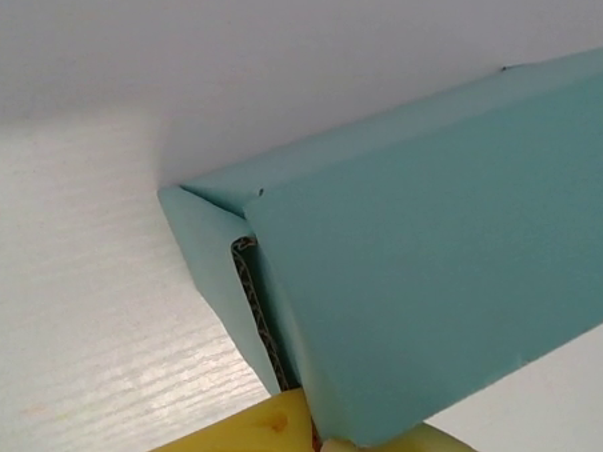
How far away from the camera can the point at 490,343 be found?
0.076 metres

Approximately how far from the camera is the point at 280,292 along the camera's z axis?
0.236 feet

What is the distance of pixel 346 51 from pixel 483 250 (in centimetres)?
12.7

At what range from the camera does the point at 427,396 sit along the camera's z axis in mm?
72

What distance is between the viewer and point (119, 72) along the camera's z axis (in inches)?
6.37

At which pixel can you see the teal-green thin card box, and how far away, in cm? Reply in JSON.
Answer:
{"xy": [484, 236], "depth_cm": 8.0}

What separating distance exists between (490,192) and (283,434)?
0.157 ft

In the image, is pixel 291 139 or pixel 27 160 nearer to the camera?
pixel 27 160

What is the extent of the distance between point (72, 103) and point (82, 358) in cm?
8.3

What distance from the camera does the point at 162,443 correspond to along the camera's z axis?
0.190 meters

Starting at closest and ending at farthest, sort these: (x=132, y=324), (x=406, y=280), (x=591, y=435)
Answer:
(x=406, y=280)
(x=132, y=324)
(x=591, y=435)

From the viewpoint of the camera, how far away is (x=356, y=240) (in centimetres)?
7.4

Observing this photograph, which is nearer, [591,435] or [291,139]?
[291,139]

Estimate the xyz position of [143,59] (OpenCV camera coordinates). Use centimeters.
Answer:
(-4.9, -5.2, 16.3)

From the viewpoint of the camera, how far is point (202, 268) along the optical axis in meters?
0.140

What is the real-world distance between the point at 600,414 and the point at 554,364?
53mm

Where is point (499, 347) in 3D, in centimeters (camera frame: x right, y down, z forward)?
(2.9, 1.8, 7.6)

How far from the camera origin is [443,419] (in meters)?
0.237
